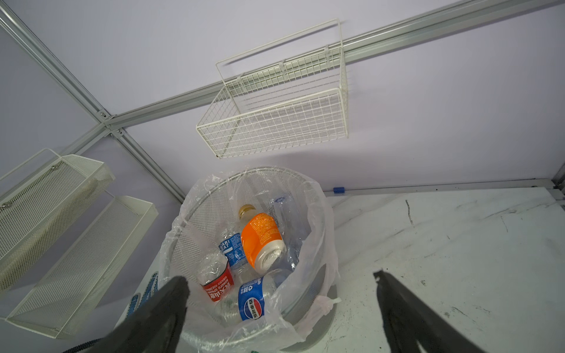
Operator: Describe the blue label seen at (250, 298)'s position with the gripper's fingertips as the reference point: three values x, y, z in m, camera axes x right, y down, z forward.
Robot: (-0.041, 0.124, 0.195)
